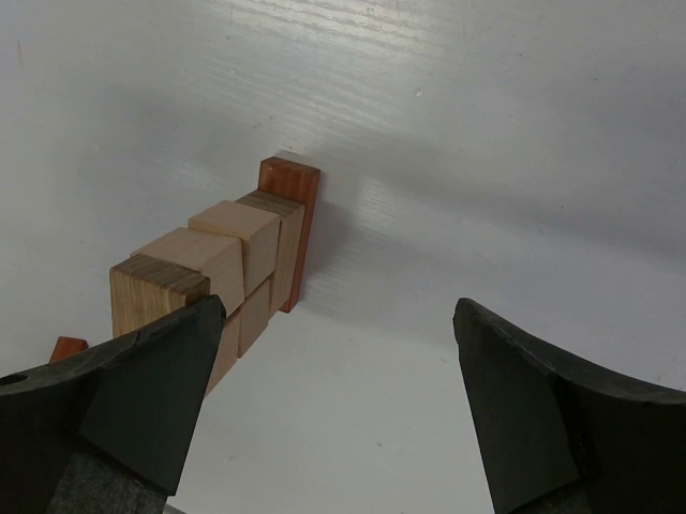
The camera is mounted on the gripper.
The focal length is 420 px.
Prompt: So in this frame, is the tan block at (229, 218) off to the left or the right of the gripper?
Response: left

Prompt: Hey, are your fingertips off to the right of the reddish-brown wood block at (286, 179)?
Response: yes

